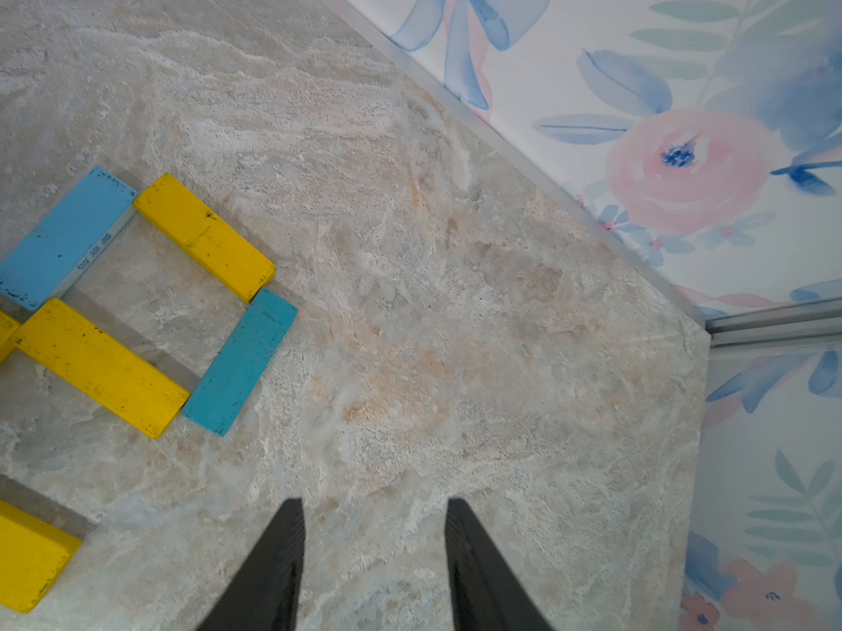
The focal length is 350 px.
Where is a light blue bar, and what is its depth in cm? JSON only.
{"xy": [62, 246], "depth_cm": 20.6}
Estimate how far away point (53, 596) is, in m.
0.19
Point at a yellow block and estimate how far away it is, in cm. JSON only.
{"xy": [167, 204], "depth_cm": 23.0}
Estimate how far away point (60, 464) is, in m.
0.20
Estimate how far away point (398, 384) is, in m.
0.28
